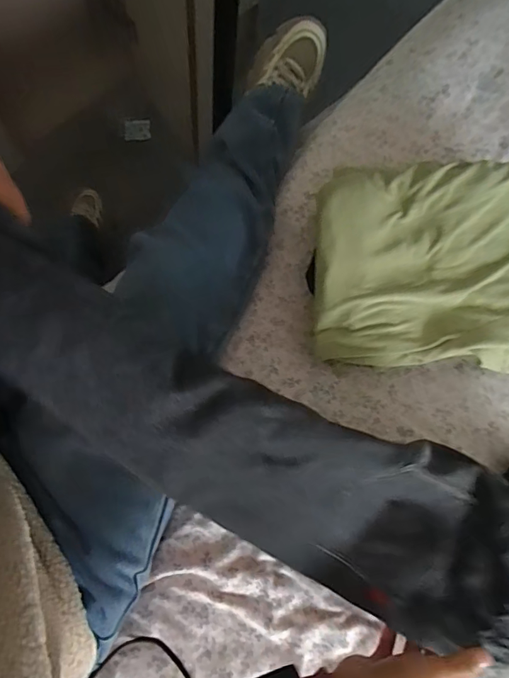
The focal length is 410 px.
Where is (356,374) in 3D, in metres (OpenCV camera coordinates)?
(0.118, 0.048, 0.513)

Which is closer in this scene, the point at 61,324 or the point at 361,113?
the point at 61,324

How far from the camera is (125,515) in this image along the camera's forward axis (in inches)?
15.15

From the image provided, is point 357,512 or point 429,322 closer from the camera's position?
point 357,512

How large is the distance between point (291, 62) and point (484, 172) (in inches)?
14.04

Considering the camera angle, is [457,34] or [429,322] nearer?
[429,322]

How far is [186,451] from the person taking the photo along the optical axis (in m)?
0.278

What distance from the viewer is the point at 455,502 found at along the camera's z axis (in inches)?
15.11

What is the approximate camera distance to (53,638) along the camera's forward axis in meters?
0.317

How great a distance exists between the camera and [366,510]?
360 mm

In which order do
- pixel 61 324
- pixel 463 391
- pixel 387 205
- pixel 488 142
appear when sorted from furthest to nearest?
pixel 488 142 > pixel 463 391 > pixel 387 205 > pixel 61 324

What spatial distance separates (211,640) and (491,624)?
10.68 inches

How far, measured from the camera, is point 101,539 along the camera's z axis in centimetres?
37.1

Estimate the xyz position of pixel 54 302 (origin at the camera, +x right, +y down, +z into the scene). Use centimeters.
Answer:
(-11.3, -1.9, 22.2)

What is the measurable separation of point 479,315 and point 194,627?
1.487 feet

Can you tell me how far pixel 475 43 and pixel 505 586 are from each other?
65.2cm

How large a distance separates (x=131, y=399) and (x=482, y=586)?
1.139ft

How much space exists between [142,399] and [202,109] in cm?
71.3

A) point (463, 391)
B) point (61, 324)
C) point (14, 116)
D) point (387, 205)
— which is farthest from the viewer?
point (14, 116)

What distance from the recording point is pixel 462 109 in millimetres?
590

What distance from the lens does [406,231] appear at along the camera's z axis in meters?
0.451

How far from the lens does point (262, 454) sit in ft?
0.987

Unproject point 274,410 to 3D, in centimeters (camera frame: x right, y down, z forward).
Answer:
(1.2, 5.4, 29.6)
